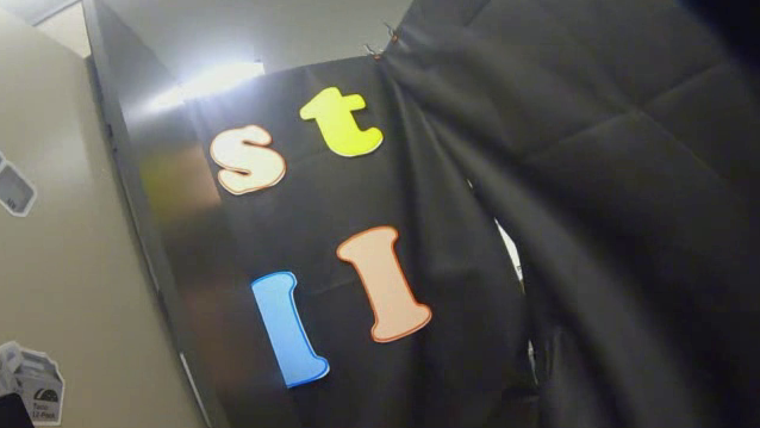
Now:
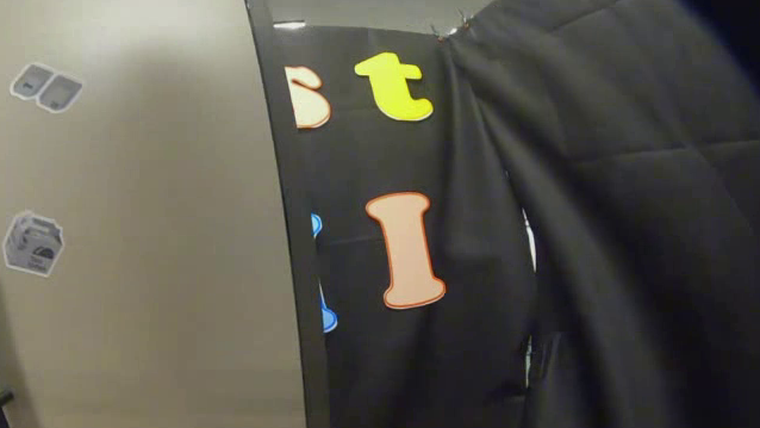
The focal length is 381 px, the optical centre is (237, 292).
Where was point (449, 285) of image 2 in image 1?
[435, 307]
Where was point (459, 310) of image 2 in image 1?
[450, 329]
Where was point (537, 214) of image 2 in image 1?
[506, 216]
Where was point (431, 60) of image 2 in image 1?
[373, 83]
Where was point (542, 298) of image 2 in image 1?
[532, 299]
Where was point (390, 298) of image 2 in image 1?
[377, 333]
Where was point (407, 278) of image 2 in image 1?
[391, 310]
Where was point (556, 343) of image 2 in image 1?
[557, 339]
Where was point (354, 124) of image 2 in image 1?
[310, 172]
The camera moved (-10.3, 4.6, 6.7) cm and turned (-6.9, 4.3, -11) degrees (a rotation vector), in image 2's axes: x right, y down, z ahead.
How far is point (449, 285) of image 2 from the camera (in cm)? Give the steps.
In image 1: (435, 307)
Lens distortion: too large to triangulate
Estimated depth ≈ 85.8 cm
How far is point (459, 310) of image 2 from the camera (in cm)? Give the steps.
In image 1: (450, 329)
Lens distortion: too large to triangulate
Estimated depth ≈ 85.4 cm
